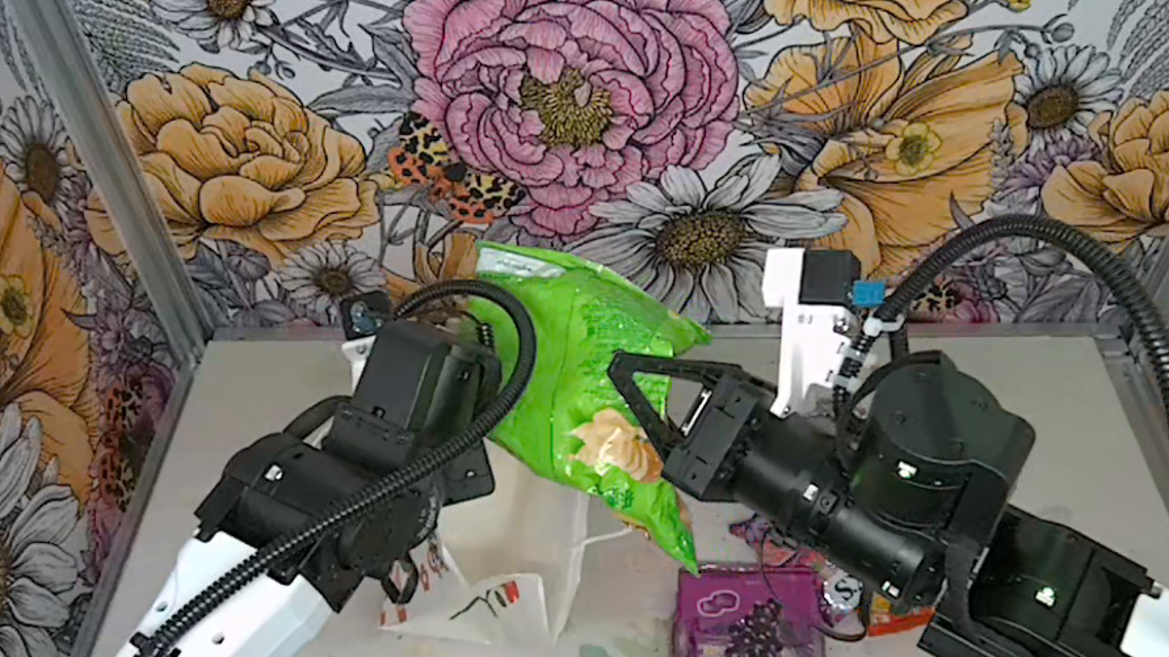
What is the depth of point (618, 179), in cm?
109.9
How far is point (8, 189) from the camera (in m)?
0.89
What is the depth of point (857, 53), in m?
0.99
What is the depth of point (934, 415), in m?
0.43
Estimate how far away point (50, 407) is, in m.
0.97
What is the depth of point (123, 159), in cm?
104.5
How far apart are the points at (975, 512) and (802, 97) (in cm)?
70.3
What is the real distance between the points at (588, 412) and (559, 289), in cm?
8.4
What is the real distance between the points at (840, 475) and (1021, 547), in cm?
9.2
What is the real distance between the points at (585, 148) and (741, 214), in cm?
19.7
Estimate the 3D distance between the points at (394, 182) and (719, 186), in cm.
36.0
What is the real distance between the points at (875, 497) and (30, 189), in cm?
85.7
